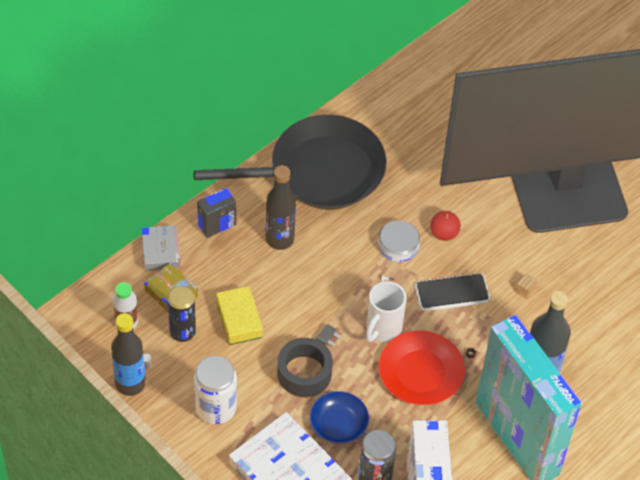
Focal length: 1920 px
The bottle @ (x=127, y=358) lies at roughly 3.61 meters from the camera.
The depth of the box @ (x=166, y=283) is 3.84 meters.
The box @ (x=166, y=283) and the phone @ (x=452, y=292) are 0.58 meters apart.
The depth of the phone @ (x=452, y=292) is 3.87 meters.
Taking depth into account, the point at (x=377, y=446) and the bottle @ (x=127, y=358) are 0.50 meters apart.
